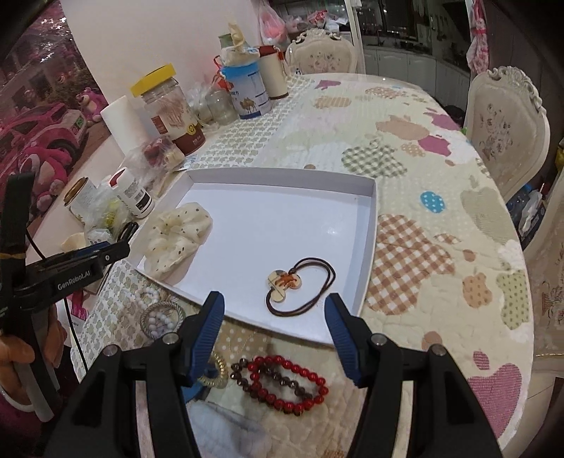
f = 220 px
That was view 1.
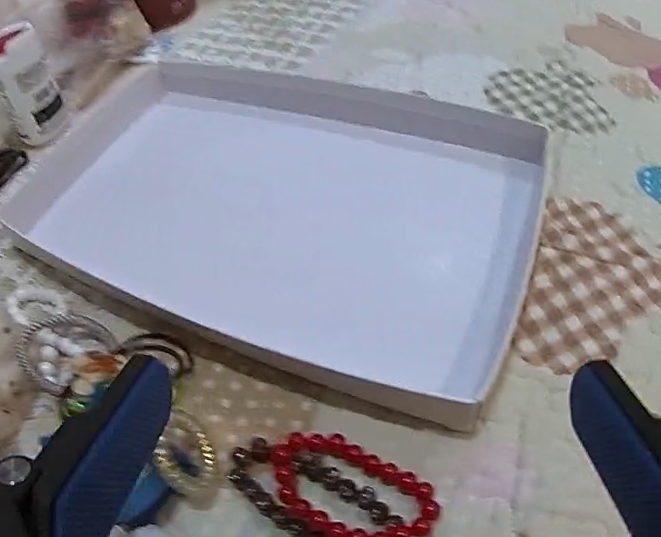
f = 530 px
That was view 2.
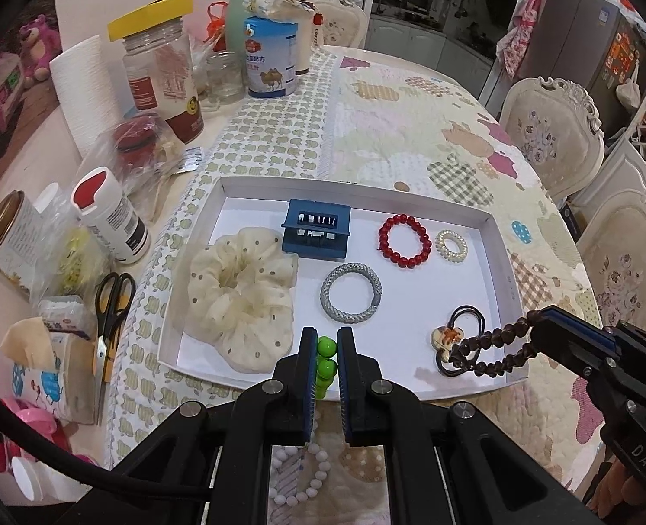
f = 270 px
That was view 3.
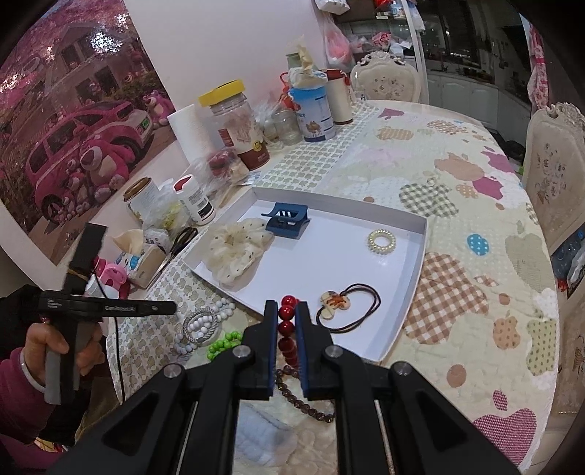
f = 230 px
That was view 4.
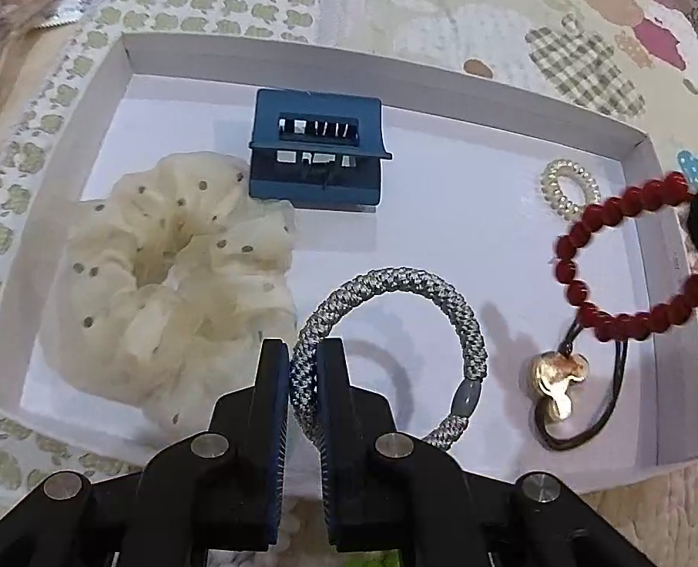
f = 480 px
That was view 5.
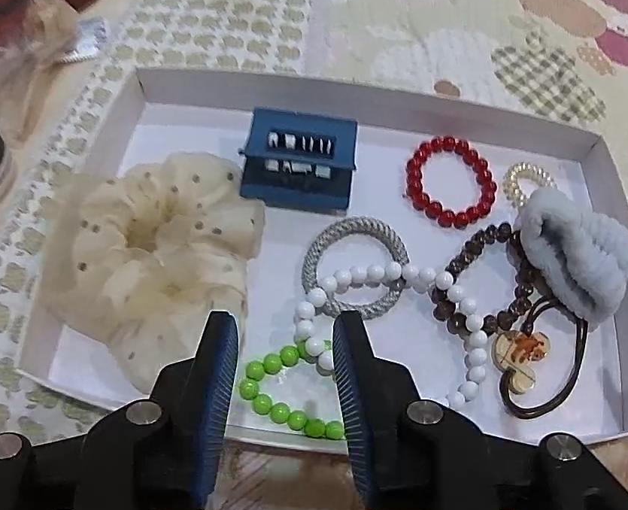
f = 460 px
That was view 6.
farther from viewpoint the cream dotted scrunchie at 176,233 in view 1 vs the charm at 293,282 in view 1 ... the cream dotted scrunchie
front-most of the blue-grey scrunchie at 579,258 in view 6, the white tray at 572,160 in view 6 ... the blue-grey scrunchie
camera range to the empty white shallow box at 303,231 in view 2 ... 32 centimeters
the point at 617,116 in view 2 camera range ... 37 centimeters
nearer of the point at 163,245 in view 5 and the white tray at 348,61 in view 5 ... the point at 163,245 in view 5
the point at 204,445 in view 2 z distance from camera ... 24 centimeters
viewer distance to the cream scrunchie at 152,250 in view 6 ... 22 centimeters
